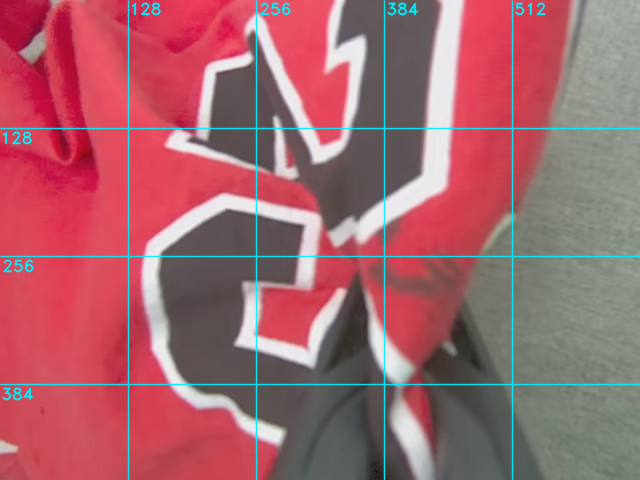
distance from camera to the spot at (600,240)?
176 mm
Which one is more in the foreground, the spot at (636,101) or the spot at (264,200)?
the spot at (264,200)
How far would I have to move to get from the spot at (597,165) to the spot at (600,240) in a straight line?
24 mm
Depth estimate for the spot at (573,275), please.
176 mm
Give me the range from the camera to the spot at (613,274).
173 mm
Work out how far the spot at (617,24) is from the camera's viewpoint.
192 mm
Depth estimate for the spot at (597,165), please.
181 mm
